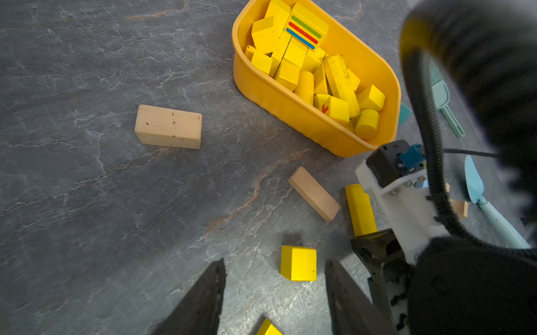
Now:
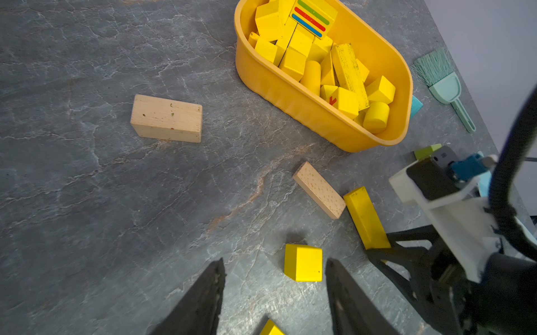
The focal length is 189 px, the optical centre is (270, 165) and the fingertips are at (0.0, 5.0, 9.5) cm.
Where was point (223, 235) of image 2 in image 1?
[222, 237]
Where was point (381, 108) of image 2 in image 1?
[371, 115]
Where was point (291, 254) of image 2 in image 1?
[287, 255]
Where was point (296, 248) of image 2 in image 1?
[291, 249]
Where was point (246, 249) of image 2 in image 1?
[243, 250]
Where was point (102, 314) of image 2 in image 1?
[106, 313]
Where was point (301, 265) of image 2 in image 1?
[296, 265]
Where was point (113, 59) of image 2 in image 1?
[117, 71]
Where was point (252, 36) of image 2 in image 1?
[248, 49]
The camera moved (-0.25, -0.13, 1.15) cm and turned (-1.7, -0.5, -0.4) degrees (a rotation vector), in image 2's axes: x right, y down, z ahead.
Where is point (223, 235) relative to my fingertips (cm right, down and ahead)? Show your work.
Same point in image 1: (222, 237)
Lens distortion: small
Without the rotation = (222, 237) rotated by (1.7, 0.5, 0.4) degrees = (224, 230)
Parallax in y = 230 - 235 = -5 px, too small to triangulate
Depth by eye ≈ 20.0 cm
Right of the camera ≈ -5.0 cm
Down from the camera ≈ 7.0 cm
Offset = (right, down, depth) - fingertips = (-5.0, 7.0, 20.0) - (0.0, 5.0, 9.5) = (-5.0, 2.0, 10.5) cm
Between the fingers? no
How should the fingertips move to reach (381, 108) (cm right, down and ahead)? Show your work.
Same point in image 1: (371, 115)
Lens distortion: small
Without the rotation = (371, 115) rotated by (1.7, 0.5, 0.4) degrees = (374, 109)
Parallax in x = 374 - 381 = -7 px, too small to triangulate
Depth by eye ≈ 26.3 cm
Right of the camera ≈ 15.4 cm
Down from the camera ≈ -7.4 cm
Offset = (right, down, depth) - fingertips = (15.4, -7.4, 26.3) - (0.0, 5.0, 9.5) = (15.4, -12.4, 16.8) cm
Between the fingers? no
